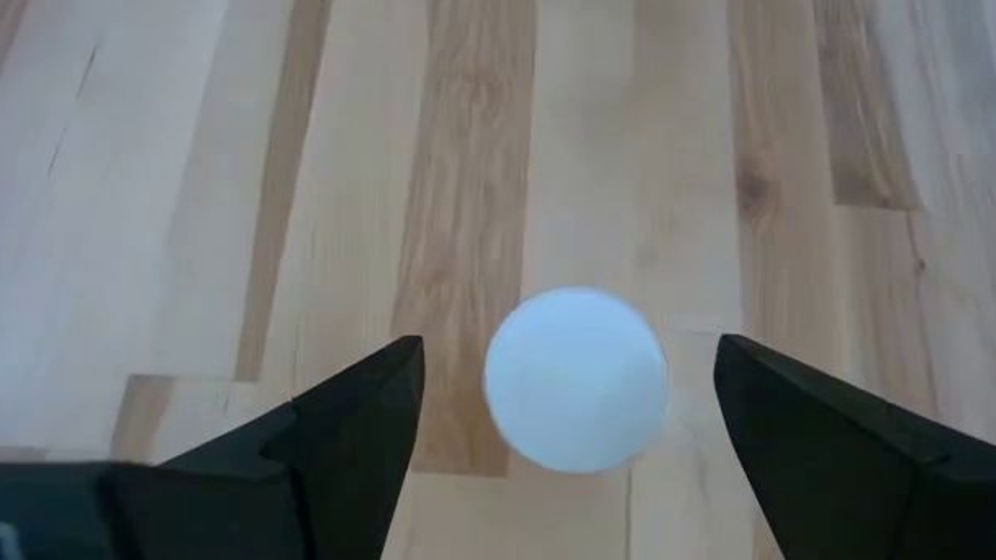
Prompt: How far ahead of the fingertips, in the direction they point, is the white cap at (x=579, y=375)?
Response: roughly 1.8 centimeters

